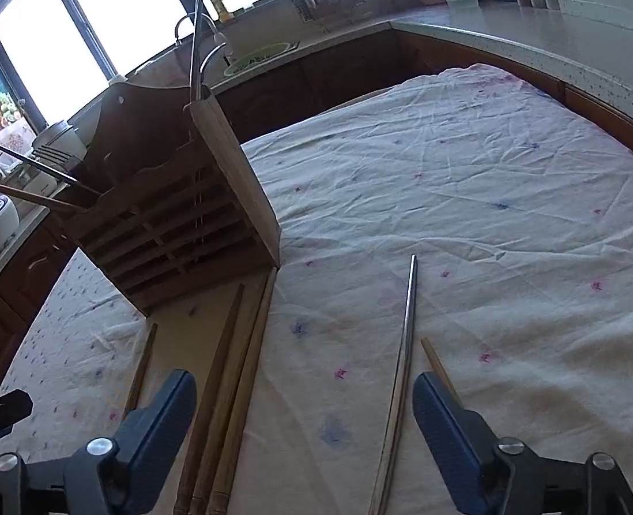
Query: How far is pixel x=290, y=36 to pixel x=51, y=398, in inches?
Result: I'd say 67.6 inches.
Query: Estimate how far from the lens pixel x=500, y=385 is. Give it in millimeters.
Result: 141 millimeters or so.
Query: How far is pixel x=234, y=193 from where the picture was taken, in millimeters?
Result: About 233 millimeters.
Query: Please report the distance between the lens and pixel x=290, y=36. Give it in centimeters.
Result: The depth is 147.3 centimeters.
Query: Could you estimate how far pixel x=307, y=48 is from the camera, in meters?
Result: Around 1.093 meters.
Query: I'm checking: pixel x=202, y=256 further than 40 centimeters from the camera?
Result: No.
